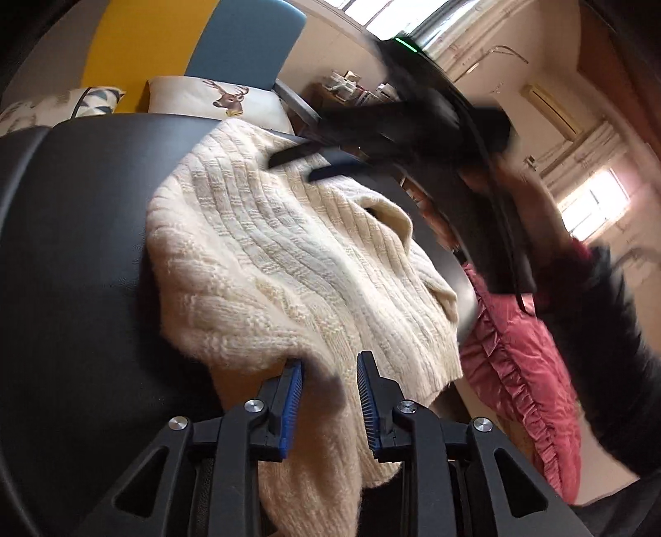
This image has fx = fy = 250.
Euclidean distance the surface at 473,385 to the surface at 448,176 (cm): 114.7
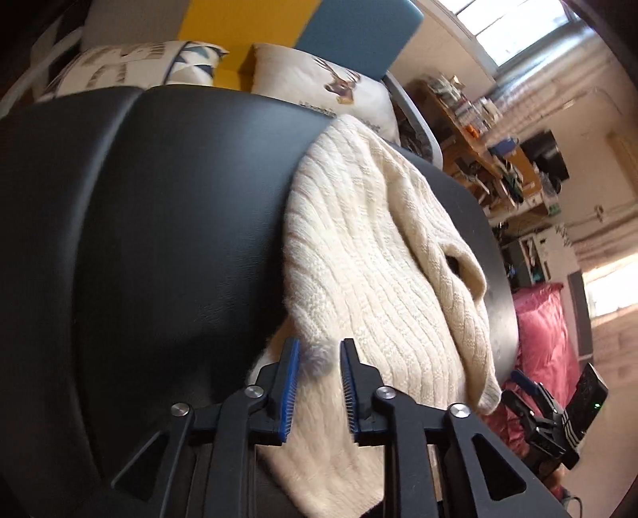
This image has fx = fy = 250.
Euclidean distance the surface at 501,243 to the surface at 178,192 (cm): 301.3
